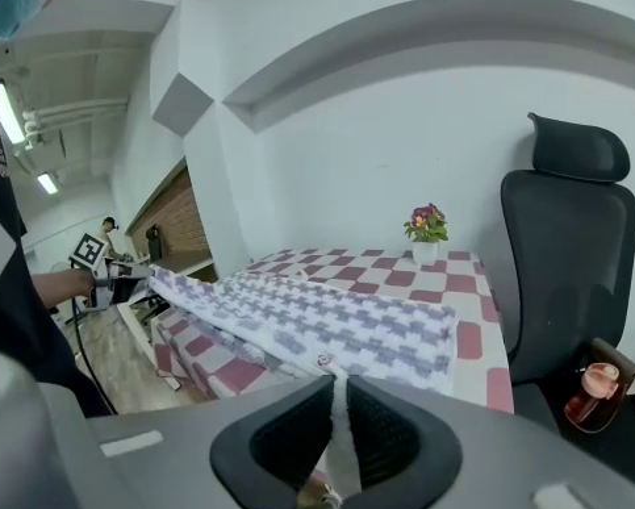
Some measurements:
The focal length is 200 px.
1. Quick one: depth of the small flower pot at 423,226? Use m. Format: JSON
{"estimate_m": 0.442}
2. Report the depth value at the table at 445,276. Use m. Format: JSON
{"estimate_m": 0.406}
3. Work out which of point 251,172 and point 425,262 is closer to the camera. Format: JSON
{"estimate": "point 425,262"}
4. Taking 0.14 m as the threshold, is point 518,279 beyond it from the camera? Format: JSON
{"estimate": true}
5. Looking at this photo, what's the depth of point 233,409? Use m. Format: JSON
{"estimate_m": 0.063}
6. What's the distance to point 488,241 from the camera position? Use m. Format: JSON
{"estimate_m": 0.501}
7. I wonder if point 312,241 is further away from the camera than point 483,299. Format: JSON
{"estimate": true}
